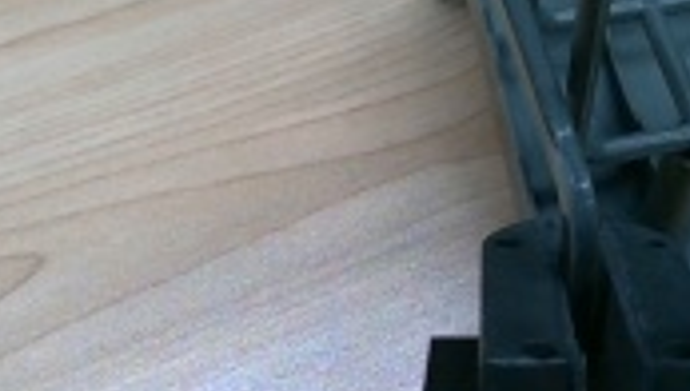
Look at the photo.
checking depth order, the point at (624,293) or the point at (464,213) nearer the camera?
Should be the point at (624,293).
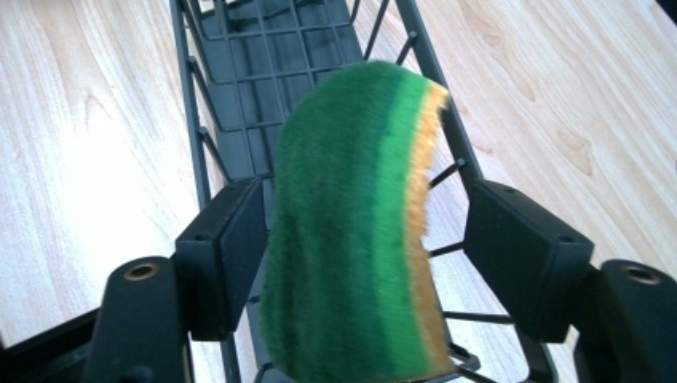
checking depth order, the point at (476,146) or the point at (59,141) nearer the camera?
Should be the point at (59,141).
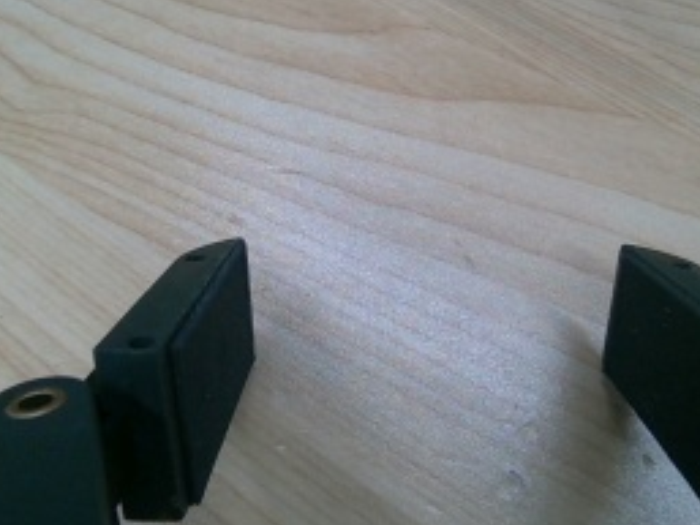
checking depth order, the point at (698,412) or the point at (314,36) nearer the camera?
Should be the point at (698,412).
